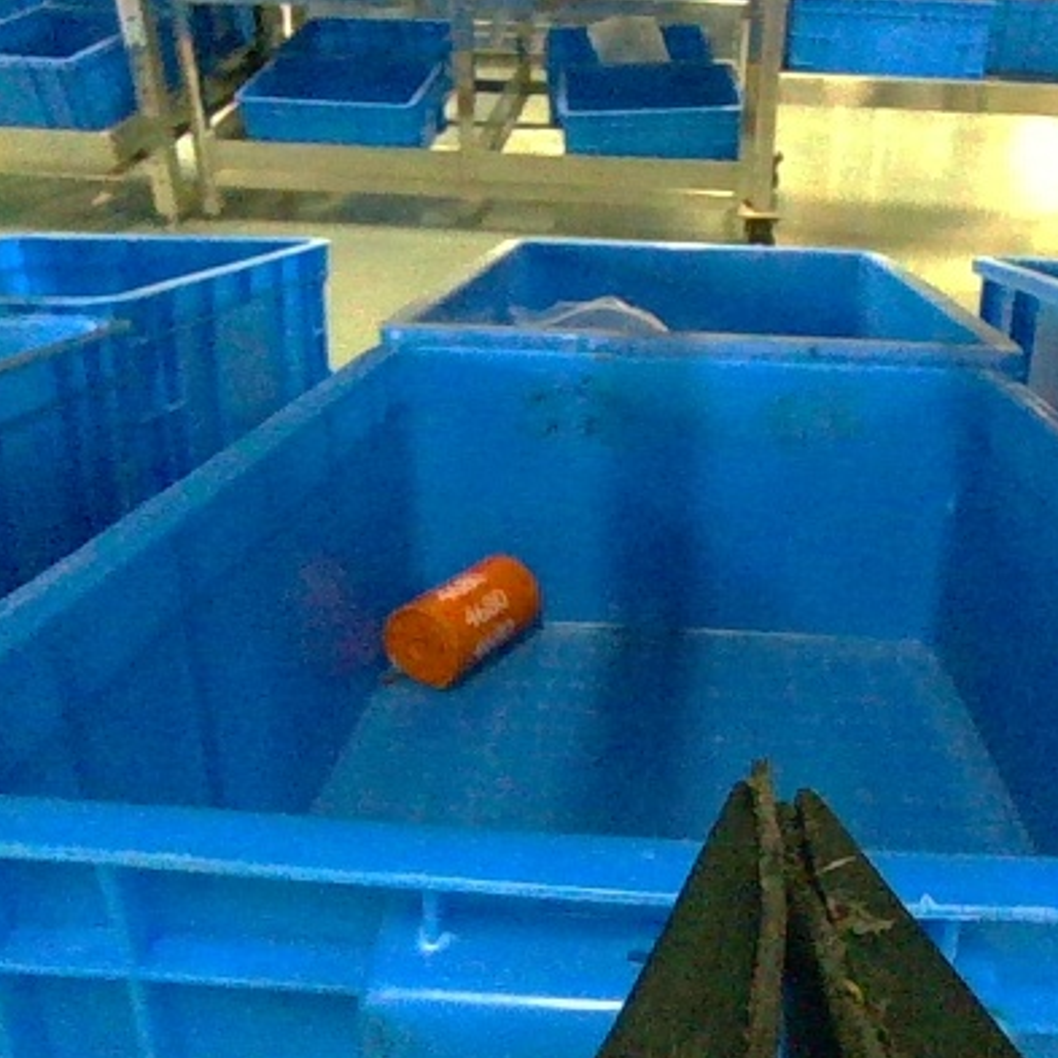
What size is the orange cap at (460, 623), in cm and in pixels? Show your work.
Physical size ≈ 9.0 cm
Opposite edges: (395, 667), (532, 576)
Apparent size = √((532 - 395)² + (667 - 576)²) = 164 px
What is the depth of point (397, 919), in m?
0.18
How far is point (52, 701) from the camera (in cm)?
25.3
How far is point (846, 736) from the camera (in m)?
0.53
